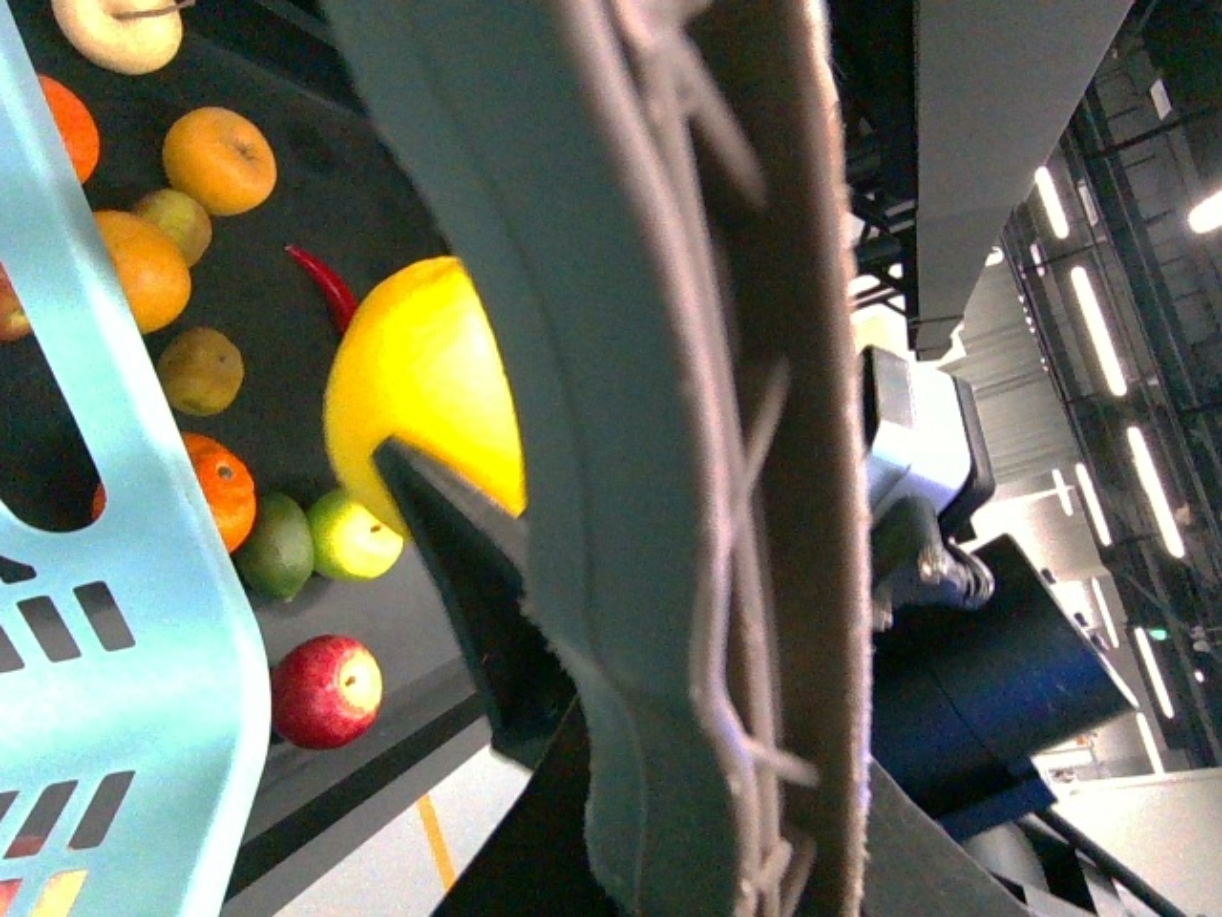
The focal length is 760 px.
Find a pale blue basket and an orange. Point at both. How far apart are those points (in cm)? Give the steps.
Pale blue basket: pixel (134, 677), depth ≈ 22.7 cm
Orange: pixel (149, 266), depth ≈ 48.4 cm
Offset across the image ≈ 24.5 cm
Depth offset = 48.4 - 22.7 = 25.7 cm
Total distance = √(offset across the image² + depth offset²) = √(24.5² + 25.7²) = 35.5 cm
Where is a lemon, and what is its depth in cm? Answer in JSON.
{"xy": [201, 371], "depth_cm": 53.6}
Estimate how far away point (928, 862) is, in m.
0.061
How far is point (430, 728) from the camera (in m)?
0.673
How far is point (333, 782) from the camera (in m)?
0.574
